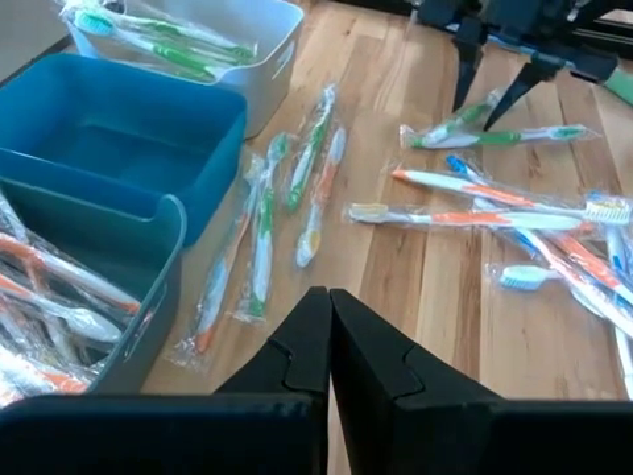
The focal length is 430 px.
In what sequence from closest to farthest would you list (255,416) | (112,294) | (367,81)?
(255,416) → (112,294) → (367,81)

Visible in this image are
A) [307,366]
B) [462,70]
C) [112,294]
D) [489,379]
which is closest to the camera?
[307,366]

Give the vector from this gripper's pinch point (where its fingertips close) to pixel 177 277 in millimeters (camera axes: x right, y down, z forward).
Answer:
(-87, 4, 142)

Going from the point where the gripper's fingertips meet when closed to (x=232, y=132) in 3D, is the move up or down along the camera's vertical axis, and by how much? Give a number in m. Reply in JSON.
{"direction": "up", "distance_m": 0.099}

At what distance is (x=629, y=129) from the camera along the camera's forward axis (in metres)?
0.496

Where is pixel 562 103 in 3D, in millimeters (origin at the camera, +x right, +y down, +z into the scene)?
(288, -157, 518)

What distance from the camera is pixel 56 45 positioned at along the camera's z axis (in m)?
2.068

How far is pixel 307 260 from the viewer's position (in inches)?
12.78

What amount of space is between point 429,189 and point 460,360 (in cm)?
16.4

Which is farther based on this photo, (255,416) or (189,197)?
(189,197)

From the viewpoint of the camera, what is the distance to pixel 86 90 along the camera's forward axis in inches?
14.89

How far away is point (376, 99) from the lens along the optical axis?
482 mm

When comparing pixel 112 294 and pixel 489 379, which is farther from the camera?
pixel 489 379

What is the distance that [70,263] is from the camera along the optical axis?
0.252 m

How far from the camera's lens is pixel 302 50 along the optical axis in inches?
21.09

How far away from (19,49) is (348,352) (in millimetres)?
2615

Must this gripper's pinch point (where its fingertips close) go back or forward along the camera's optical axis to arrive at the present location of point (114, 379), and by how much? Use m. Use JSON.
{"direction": "forward", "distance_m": 0.088}

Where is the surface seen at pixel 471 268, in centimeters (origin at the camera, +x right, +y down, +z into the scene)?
(12.1, 2.4, 34.3)

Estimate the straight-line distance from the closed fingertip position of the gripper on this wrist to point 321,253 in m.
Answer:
0.226

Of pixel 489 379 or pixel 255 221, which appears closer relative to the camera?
pixel 489 379

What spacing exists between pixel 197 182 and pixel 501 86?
418 millimetres

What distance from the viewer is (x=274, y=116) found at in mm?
440

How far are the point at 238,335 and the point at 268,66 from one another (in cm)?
22.9

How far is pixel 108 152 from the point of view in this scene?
377mm

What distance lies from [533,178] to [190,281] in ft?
1.093

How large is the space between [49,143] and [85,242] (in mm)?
133

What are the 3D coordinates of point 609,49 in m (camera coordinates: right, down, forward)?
(0.401, -0.257, 0.607)
